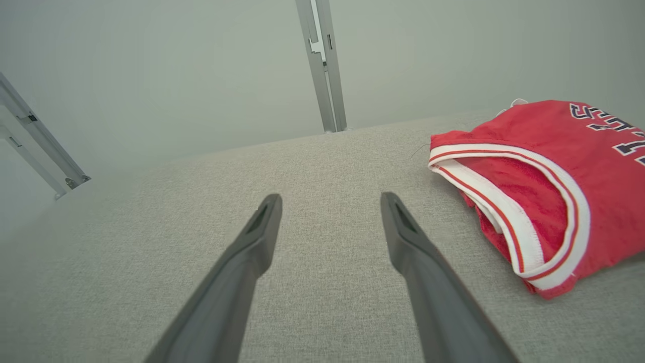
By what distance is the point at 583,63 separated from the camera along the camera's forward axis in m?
0.60

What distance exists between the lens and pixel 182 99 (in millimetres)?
752

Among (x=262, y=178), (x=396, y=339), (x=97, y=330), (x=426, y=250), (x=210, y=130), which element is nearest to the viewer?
(x=426, y=250)

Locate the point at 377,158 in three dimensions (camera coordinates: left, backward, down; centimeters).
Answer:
(-8.1, -35.9, -3.1)

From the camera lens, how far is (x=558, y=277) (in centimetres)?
16.5

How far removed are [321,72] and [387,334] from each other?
0.65m

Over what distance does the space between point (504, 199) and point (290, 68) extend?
618mm

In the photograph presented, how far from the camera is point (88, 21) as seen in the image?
2.079 feet

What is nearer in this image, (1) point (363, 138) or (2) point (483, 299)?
(2) point (483, 299)

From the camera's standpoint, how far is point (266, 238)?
0.278 ft

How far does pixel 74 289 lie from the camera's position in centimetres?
28.0

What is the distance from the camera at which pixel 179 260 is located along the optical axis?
277mm

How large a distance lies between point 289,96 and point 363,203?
53.5cm

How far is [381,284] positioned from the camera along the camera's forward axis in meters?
0.21

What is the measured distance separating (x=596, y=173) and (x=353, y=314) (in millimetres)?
231

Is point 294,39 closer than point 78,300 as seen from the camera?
No

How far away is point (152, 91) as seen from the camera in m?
0.74

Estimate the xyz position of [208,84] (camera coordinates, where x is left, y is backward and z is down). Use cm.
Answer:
(32.6, -72.1, -27.8)

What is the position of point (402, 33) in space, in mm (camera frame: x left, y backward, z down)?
(-202, -609, -362)

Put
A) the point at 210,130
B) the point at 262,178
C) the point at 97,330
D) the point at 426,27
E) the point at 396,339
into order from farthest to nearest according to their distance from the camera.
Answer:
the point at 210,130 → the point at 426,27 → the point at 262,178 → the point at 97,330 → the point at 396,339

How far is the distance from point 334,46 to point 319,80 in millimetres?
96

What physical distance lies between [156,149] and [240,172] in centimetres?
64.5

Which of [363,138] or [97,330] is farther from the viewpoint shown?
[363,138]
